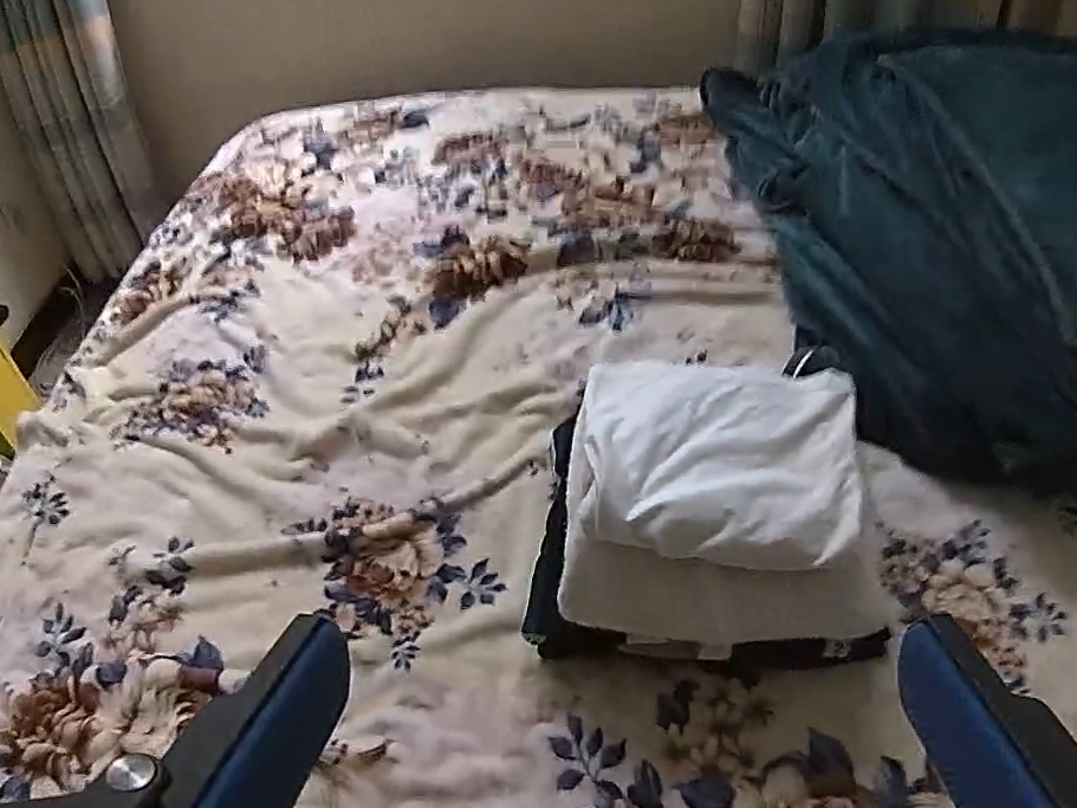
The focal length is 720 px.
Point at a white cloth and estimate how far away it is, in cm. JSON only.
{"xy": [721, 480], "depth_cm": 56.3}
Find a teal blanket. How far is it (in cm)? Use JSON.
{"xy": [1029, 250], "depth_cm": 71.4}
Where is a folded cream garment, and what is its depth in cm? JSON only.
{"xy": [709, 599], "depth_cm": 55.8}
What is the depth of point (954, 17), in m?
1.325
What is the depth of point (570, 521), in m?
0.567
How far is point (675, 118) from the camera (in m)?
1.318
